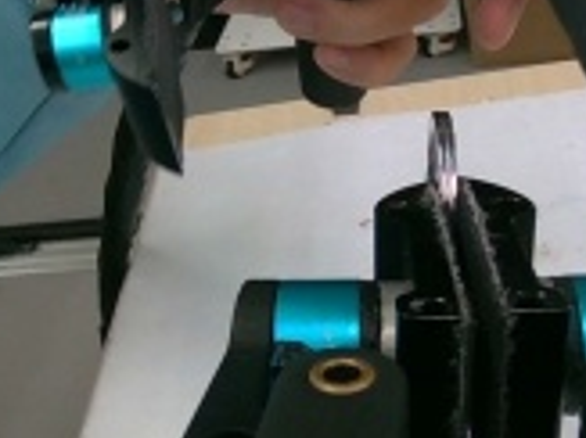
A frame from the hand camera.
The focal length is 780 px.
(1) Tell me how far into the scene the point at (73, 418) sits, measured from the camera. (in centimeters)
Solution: 139.8
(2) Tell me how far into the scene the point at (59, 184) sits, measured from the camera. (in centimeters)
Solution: 214.1
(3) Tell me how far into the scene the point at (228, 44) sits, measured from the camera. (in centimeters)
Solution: 247.1
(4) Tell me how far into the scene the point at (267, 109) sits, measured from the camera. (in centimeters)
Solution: 64.6
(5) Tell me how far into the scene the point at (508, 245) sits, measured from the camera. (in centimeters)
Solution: 9.2
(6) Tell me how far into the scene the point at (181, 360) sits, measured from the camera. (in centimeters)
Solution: 41.5
